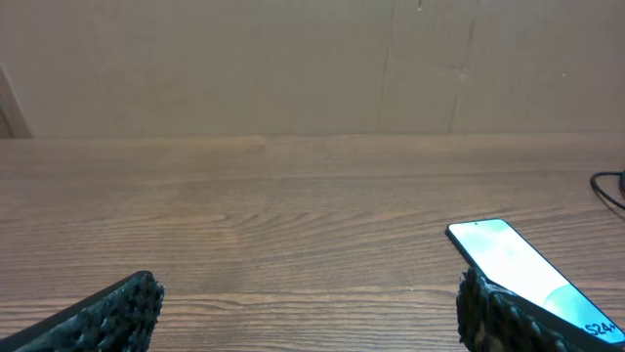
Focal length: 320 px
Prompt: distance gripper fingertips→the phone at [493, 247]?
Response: approximately 31.2 cm

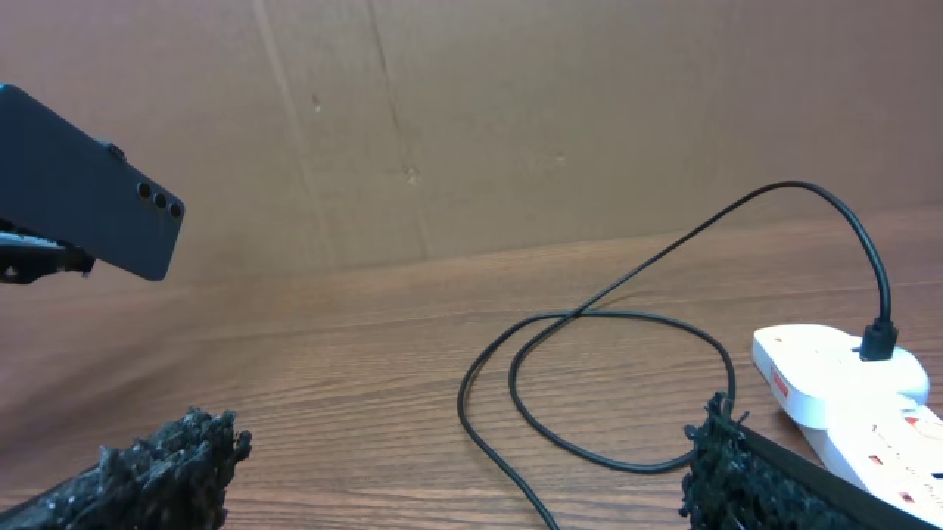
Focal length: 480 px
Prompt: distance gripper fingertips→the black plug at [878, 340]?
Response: approximately 28.3 cm

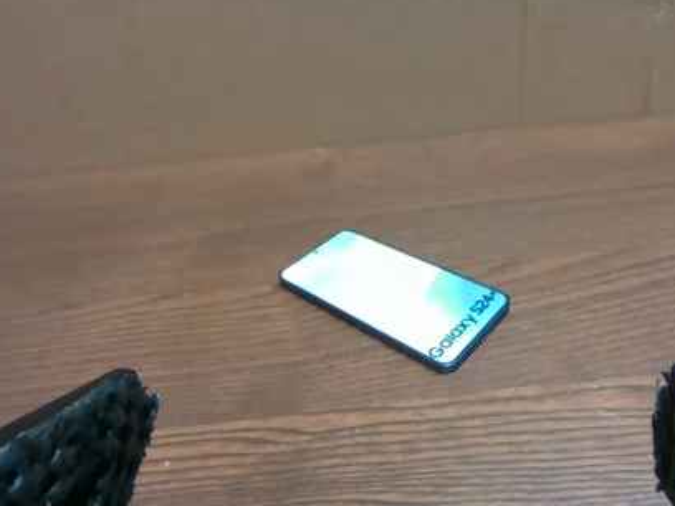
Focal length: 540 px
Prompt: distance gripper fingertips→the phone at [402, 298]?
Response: approximately 26.4 cm

